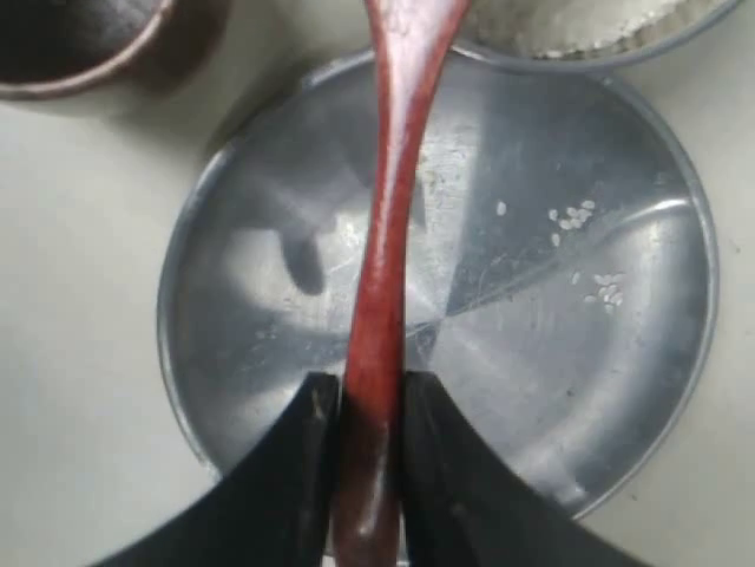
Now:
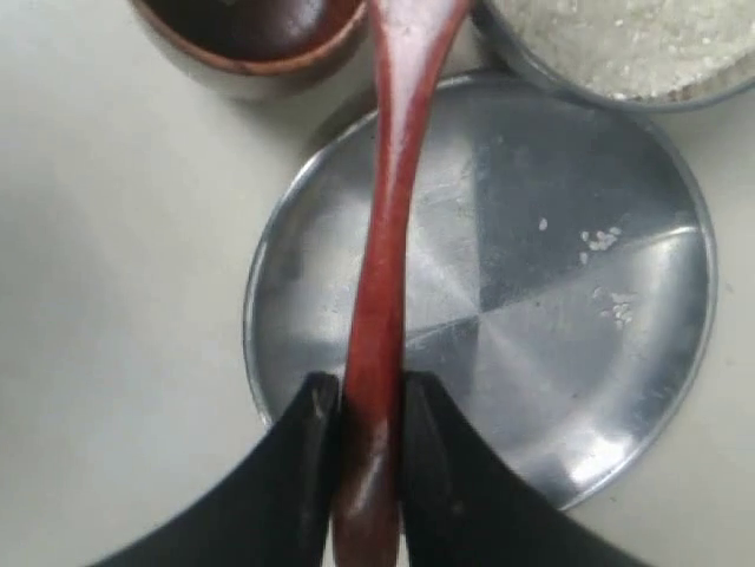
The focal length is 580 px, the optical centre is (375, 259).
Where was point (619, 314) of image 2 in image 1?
[608, 298]
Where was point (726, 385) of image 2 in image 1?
[745, 358]
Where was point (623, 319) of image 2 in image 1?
[612, 302]
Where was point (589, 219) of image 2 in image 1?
[557, 195]
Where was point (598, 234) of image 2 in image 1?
[569, 211]
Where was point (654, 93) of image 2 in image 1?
[597, 44]
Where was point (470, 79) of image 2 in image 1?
hidden
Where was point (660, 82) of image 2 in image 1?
[603, 29]
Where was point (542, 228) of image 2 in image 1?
[500, 213]
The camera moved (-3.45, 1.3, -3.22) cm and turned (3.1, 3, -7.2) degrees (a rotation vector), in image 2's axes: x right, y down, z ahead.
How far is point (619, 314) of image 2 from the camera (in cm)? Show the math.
Match in image 1: (608, 298)
Lens distortion: small
Without the rotation = (608, 298) rotated by (-3.1, -3, 7.2) degrees = (566, 355)
Shift in x = 566 - 619 = -53 px
Pixels from centre = 566 - 375 = 191 px
Depth = (focal length × move right - pixels from centre × move ahead) / shift = (580 × (-3.45) - 191 × (-3.22)) / (-53) = (-2001 - (-615.02)) / (-53) = -1385.98 / (-53) = 26.2 cm
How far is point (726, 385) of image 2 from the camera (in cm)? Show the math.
Match in image 1: (745, 358)
Lens distortion: small
Without the rotation = (745, 358) rotated by (-3.1, -3, 7.2) degrees = (691, 430)
Shift in y = 430 - 385 = 45 px
Pixels from centre = 430 - 259 = 171 px
Depth = (focal length × move down - pixels from centre × move ahead) / shift = (580 × 1.3 - 171 × (-3.22)) / 45 = (754 - (-550.62)) / 45 = 1304.62 / 45 = 29.0 cm
